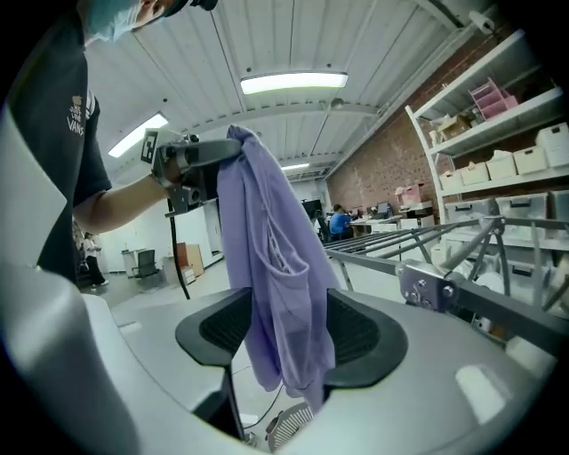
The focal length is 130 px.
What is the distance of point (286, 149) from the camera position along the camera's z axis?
10.656 ft

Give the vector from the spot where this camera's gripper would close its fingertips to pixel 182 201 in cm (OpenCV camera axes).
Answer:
(-16.0, -9.0, 7.7)

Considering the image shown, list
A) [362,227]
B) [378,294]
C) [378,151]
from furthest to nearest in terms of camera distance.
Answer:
[362,227] → [378,151] → [378,294]

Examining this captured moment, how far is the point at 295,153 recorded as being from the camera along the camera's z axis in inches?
138.91

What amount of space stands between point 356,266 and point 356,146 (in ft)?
8.893

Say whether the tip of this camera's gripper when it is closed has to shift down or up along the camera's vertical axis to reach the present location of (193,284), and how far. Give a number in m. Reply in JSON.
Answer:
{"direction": "down", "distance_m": 1.357}

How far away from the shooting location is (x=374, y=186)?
262.8 cm

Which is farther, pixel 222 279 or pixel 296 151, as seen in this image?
pixel 296 151

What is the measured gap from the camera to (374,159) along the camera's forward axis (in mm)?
2401

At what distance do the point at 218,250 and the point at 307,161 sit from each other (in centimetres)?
448.1

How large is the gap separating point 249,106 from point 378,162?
2.631m

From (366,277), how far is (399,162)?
2023mm

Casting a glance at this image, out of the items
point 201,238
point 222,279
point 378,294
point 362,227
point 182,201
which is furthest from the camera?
point 201,238

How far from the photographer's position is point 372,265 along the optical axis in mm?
225

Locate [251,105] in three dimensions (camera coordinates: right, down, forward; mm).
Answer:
(-543, -1836, 1632)

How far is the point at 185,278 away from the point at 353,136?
209.17 inches

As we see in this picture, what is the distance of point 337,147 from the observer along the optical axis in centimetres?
344.1

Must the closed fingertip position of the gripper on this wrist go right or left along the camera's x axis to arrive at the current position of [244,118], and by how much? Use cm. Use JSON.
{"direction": "left", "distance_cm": 65.6}

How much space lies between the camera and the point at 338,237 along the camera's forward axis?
272.0 centimetres

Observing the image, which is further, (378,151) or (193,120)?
(378,151)

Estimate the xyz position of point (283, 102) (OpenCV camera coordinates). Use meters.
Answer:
(-0.051, -1.927, 1.693)

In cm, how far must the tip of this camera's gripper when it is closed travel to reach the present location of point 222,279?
328.4

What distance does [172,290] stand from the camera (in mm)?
2279

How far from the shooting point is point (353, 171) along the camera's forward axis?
3333 millimetres

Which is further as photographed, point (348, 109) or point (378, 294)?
point (348, 109)

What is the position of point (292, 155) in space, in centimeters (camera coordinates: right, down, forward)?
(16.2, -198.9, 360.2)

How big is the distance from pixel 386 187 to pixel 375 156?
70.3 cm
